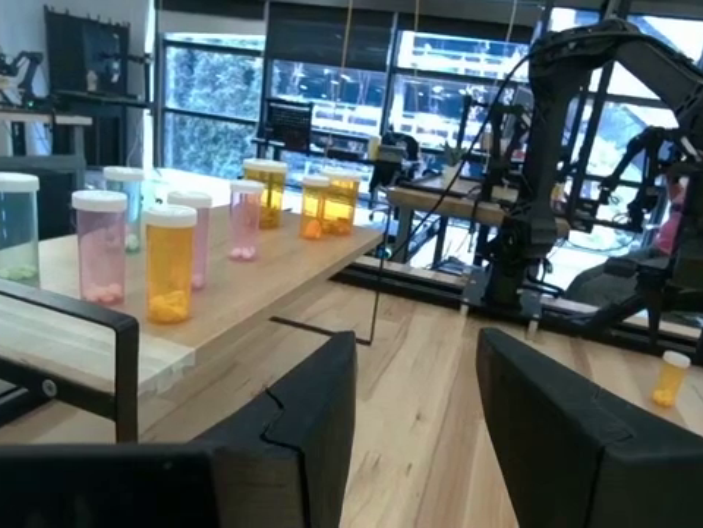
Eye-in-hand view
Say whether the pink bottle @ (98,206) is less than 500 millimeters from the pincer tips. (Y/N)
Y

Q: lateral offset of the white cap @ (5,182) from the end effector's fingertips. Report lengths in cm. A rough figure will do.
It comes to 22 centimeters left.

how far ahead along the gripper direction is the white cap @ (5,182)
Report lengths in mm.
Roughly 167 millimeters.

